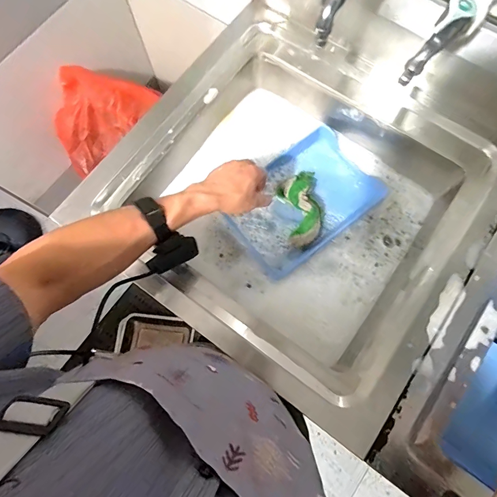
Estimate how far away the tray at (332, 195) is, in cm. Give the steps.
Opposite edges: (244, 248), (354, 162)
Physical size ≈ 27.8 cm
Size in the image = sqrt((354 - 244)^2 + (248 - 162)^2) = 140 px
Focal length ≈ 330 px
Distance from the camera = focal length * physical size / size in the image = 330 * 27.8 / 140 = 65.5 cm
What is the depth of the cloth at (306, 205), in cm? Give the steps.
Opposite edges: (293, 176), (309, 245)
Physical size ≈ 13.7 cm
Size in the image = sqrt((309 - 293)^2 + (245 - 176)^2) = 71 px
Distance from the camera = focal length * physical size / size in the image = 330 * 13.7 / 71 = 63.7 cm
